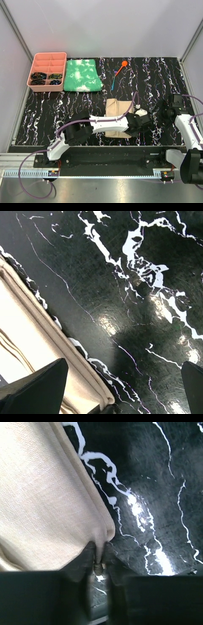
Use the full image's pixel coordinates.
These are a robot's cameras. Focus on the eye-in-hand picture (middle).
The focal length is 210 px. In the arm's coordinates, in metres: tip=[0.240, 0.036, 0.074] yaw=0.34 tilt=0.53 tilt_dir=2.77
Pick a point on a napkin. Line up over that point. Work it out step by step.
Napkin: at (12, 331)
Where the gripper would land: (150, 327)
Error right in the picture ~ -0.196 m
Error up in the picture ~ -0.042 m
Picture right, in the arm's axes = (cos(yaw), sin(yaw)) = (cos(0.34), sin(0.34)) = (0.943, 0.333)
Picture up, in the arm's axes = (-sin(yaw), cos(yaw)) = (-0.333, 0.943)
Move = error right * picture right + error up * picture up = -0.196 * (0.943, 0.333) + (-0.042) * (-0.333, 0.943) = (-0.171, -0.105) m
Goal = tip + move = (0.240, 0.036) + (-0.171, -0.105) = (0.069, -0.069) m
Length of the move = sqrt((-0.171)**2 + (-0.105)**2) = 0.201 m
Lined up to begin with (within 0.02 m)? 0.201 >= 0.02, so no
